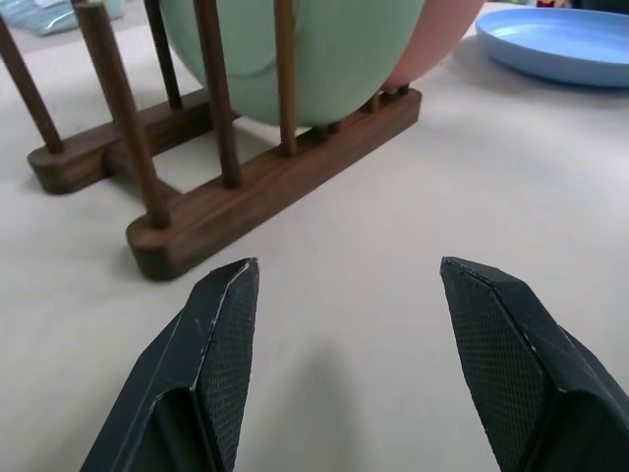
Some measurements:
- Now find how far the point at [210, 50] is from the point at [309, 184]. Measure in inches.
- Around 3.4 inches
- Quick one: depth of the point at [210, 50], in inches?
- Around 5.5 inches
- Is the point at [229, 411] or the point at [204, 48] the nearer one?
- The point at [229, 411]
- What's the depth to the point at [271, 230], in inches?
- Around 7.3 inches
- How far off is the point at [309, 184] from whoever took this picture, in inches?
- Around 8.2 inches
